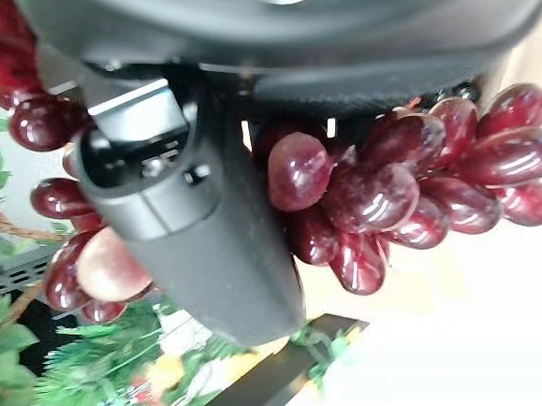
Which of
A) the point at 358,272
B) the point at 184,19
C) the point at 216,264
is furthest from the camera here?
the point at 358,272

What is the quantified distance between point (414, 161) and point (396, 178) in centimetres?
1.6

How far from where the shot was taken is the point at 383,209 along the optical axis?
75mm

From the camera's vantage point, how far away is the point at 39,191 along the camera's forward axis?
106 mm

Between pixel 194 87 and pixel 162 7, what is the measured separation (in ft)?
0.06

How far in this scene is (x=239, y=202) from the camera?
0.209ft

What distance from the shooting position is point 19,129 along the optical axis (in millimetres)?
82

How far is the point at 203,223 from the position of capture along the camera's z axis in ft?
0.19

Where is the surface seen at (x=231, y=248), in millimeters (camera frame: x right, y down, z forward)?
(-9, 10, 65)

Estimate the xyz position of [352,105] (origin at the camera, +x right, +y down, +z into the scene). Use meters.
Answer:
(0.021, -0.025, 0.073)

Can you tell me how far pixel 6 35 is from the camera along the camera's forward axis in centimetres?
7.8

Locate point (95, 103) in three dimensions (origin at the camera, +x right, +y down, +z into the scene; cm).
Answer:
(-3.3, -1.9, 5.3)

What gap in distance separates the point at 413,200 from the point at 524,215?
0.168 ft

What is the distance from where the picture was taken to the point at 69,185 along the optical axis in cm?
10.7

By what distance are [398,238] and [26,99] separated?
122 millimetres

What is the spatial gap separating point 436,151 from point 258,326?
78mm

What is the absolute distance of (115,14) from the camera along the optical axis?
40mm

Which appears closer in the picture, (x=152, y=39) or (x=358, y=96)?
(x=152, y=39)

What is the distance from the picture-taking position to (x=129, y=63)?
52 millimetres

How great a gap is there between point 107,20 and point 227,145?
0.095 feet

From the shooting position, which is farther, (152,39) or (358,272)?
(358,272)

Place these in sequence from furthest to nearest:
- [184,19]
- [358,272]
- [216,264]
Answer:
[358,272] → [216,264] → [184,19]
